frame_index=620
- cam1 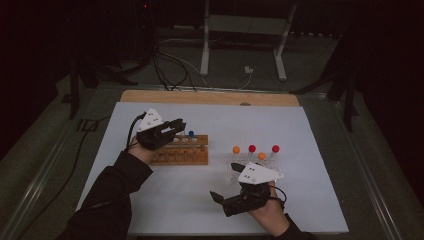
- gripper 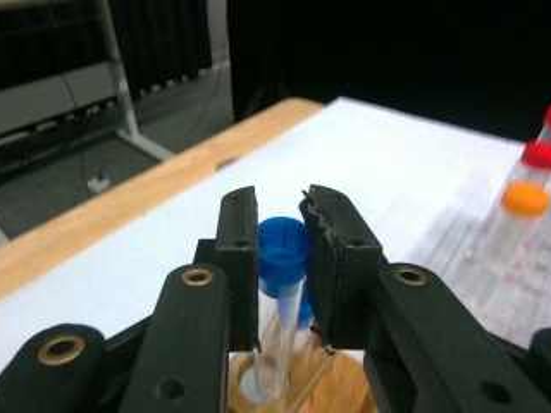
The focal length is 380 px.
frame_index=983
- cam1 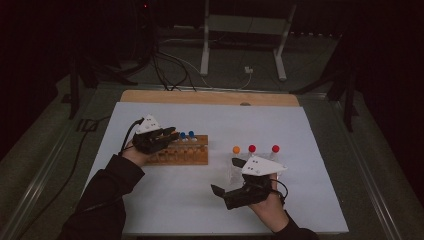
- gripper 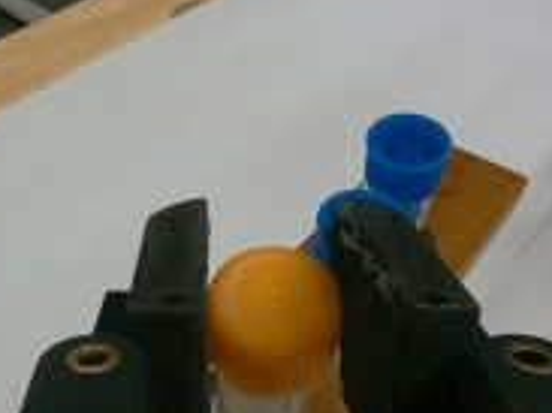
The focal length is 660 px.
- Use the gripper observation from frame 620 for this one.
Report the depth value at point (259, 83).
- 1474mm
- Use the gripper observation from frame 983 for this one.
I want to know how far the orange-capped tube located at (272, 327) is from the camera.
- 86mm
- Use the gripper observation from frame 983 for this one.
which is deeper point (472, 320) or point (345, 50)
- Point (345, 50)
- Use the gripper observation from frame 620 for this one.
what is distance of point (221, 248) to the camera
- 75mm
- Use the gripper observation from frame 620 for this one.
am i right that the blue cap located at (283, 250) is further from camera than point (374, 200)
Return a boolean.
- False
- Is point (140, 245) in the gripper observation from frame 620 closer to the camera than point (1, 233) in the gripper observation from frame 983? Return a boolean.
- False
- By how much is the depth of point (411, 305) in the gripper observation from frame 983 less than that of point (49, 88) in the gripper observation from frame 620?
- 1373mm
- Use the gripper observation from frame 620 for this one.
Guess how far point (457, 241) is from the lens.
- 360mm
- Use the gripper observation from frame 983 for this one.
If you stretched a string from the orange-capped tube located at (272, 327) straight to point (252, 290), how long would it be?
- 6mm
